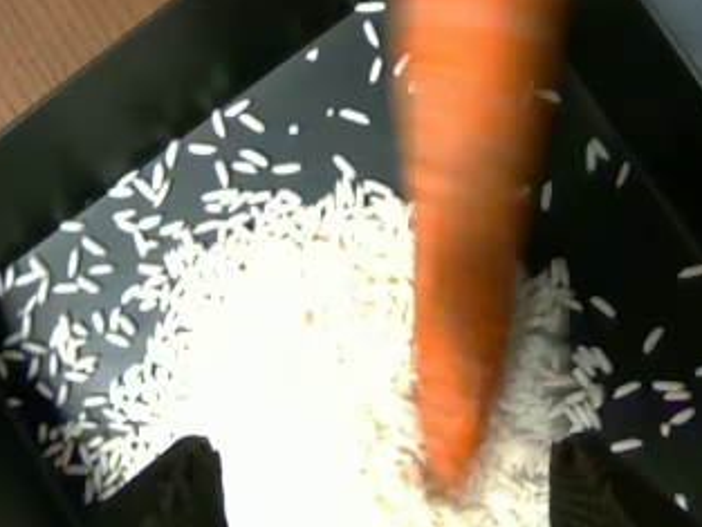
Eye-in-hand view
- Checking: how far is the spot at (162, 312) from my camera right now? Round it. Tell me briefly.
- Looks like 19cm.
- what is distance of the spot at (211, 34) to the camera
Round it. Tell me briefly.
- Roughly 16cm.
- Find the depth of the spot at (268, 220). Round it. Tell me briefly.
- I'd estimate 18cm.
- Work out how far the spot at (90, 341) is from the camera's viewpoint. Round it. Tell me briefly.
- Around 19cm.
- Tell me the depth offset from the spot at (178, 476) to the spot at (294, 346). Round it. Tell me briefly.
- Roughly 10cm farther from the camera.
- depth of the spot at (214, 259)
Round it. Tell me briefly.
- Depth: 18cm.
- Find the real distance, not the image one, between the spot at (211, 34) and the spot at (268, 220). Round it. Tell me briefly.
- My estimate is 5cm.
